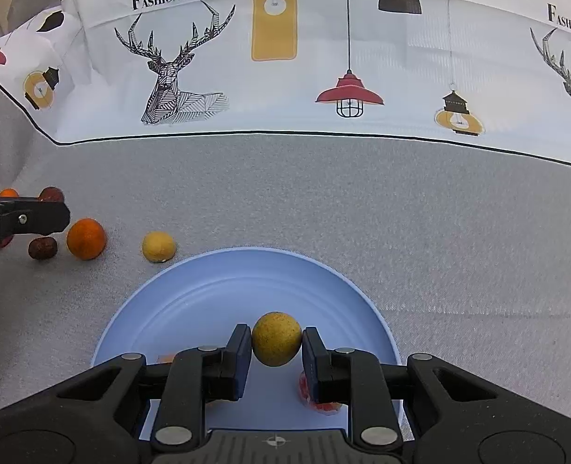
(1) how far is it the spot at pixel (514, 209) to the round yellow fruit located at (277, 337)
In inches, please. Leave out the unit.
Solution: 11.3
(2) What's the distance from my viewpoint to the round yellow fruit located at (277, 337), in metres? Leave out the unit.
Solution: 0.136
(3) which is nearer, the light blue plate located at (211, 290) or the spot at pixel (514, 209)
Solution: light blue plate located at (211, 290)
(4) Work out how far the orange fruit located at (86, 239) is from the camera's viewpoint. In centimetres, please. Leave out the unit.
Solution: 27.7
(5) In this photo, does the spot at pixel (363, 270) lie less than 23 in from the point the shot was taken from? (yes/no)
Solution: Yes.
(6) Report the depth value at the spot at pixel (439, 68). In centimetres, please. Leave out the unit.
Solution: 39.2
